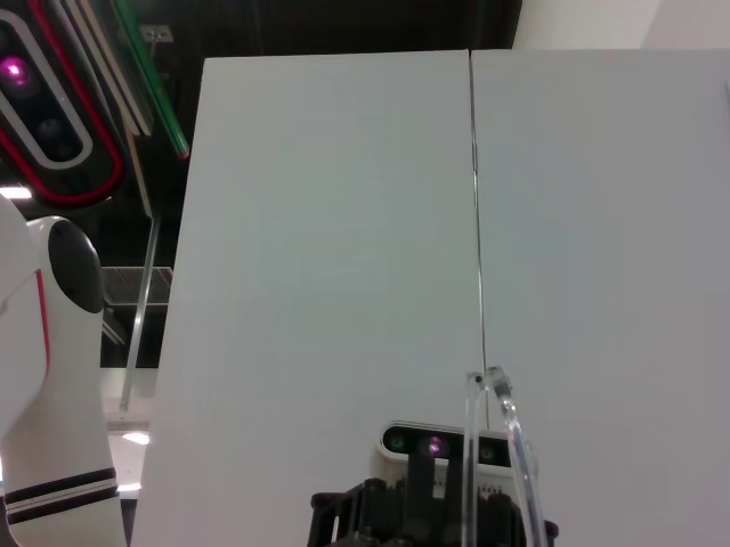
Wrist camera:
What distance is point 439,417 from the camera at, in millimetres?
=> The depth is 762mm.
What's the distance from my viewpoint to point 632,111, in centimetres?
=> Point 632,111 sits about 93.8cm away.
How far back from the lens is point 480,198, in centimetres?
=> Approximately 87.9cm.
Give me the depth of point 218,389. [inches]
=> 30.4in, roughly.
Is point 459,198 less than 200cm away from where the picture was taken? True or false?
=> true
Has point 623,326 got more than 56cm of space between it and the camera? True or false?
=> true
